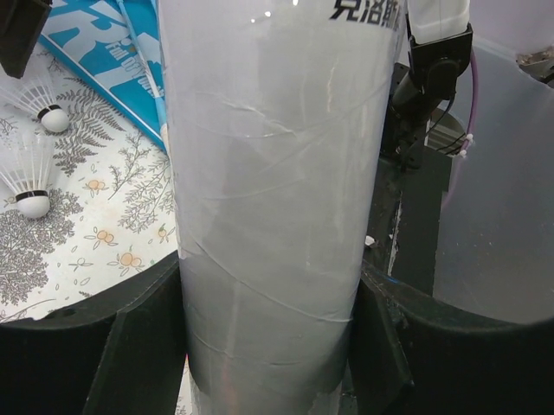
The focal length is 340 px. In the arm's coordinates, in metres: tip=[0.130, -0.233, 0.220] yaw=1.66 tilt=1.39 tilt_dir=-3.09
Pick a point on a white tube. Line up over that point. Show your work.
White tube: at (278, 84)
Going straight down, the gripper lands at: (267, 251)
Offset right in the image ≈ -0.015 m (measured parallel to the ground, though from here the point appears right of the landing spot)
Offset up in the image ≈ 0.000 m
Image right, in the arm's axes = (cos(yaw), sin(yaw)) = (cos(1.66), sin(1.66)) = (-0.089, 0.996)
Image up, in the arm's axes = (-sin(yaw), cos(yaw)) = (-0.996, -0.089)
Move = offset right × image right + offset up × image up = -0.015 × (-0.089, 0.996) + 0.000 × (-0.996, -0.089) = (0.001, -0.015) m
Goal = tip + move = (0.130, -0.233) + (0.001, -0.015) = (0.131, -0.248) m
Length of the move = √(0.001² + (-0.015)²) = 0.015 m
Already lined up (within 0.02 m)? 0.015 < 0.02, so yes
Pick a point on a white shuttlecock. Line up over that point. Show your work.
White shuttlecock: at (26, 155)
Going straight down, the gripper lands at: (267, 251)
Offset right in the image ≈ -0.224 m
Offset up in the image ≈ 0.166 m
Image right, in the arm's axes = (cos(yaw), sin(yaw)) = (cos(1.66), sin(1.66)) = (-0.089, 0.996)
Image up, in the arm's axes = (-sin(yaw), cos(yaw)) = (-0.996, -0.089)
Move = offset right × image right + offset up × image up = -0.224 × (-0.089, 0.996) + 0.166 × (-0.996, -0.089) = (-0.145, -0.238) m
Goal = tip + move = (0.130, -0.233) + (-0.145, -0.238) = (-0.015, -0.471) m
Length of the move = √((-0.145)² + (-0.238)²) = 0.279 m
Already lined up (within 0.02 m)? 0.279 ≥ 0.02, so no
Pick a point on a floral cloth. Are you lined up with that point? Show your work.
Floral cloth: at (108, 226)
Going straight down, the gripper lands at: (267, 251)
Offset right in the image ≈ -0.127 m
Offset up in the image ≈ 0.096 m
Image right, in the arm's axes = (cos(yaw), sin(yaw)) = (cos(1.66), sin(1.66)) = (-0.089, 0.996)
Image up, in the arm's axes = (-sin(yaw), cos(yaw)) = (-0.996, -0.089)
Move = offset right × image right + offset up × image up = -0.127 × (-0.089, 0.996) + 0.096 × (-0.996, -0.089) = (-0.084, -0.135) m
Goal = tip + move = (0.130, -0.233) + (-0.084, -0.135) = (0.046, -0.368) m
Length of the move = √((-0.084)² + (-0.135)²) = 0.159 m
Lined up (within 0.02 m)? 0.159 ≥ 0.02, so no
